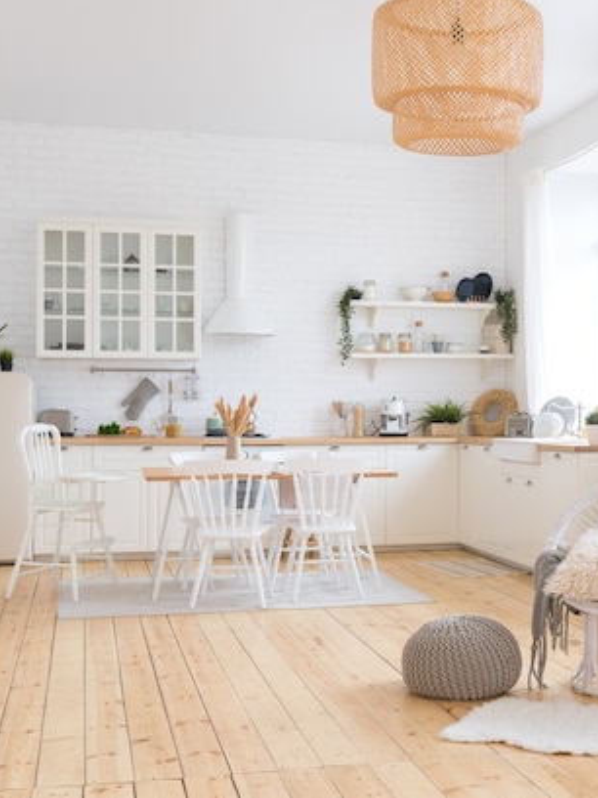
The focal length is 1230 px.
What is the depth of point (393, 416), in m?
9.328
